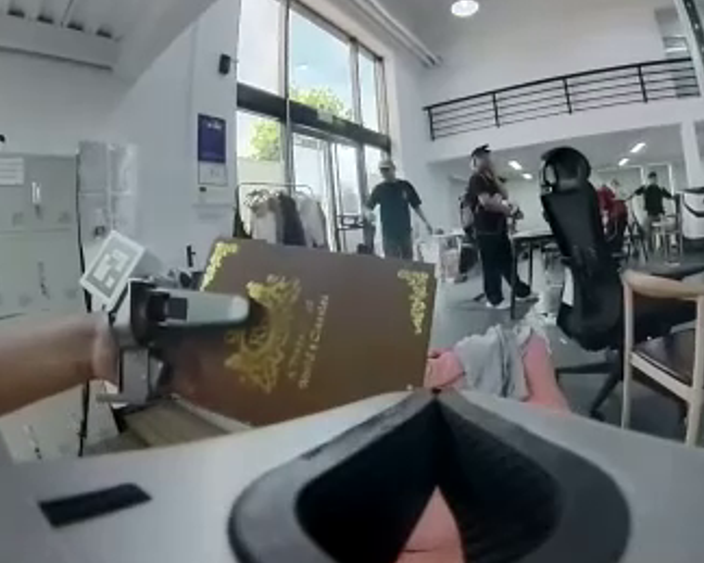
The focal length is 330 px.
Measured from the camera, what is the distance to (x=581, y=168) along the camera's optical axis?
3.140 ft

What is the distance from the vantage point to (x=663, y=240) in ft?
12.866

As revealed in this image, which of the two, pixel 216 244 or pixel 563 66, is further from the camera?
pixel 563 66

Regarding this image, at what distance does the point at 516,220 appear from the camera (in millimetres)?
2848

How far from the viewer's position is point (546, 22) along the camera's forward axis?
14.556ft

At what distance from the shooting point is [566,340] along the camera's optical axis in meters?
1.904

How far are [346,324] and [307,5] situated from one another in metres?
5.901

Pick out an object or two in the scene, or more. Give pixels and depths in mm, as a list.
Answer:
- book [313, 324]: 272 mm

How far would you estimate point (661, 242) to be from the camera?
3.978 m

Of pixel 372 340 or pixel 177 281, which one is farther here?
pixel 177 281

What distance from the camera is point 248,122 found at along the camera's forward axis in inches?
145.49

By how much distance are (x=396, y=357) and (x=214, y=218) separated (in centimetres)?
323.8

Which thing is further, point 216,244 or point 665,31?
point 665,31

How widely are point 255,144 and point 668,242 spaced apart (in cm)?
656.4

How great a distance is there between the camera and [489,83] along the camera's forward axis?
5.482m

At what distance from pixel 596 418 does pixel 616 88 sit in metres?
6.359

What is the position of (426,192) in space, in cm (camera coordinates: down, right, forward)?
(-182.0, 149.8, 639.1)

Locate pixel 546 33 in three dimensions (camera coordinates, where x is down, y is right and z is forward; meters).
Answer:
(-4.857, 3.616, 4.511)
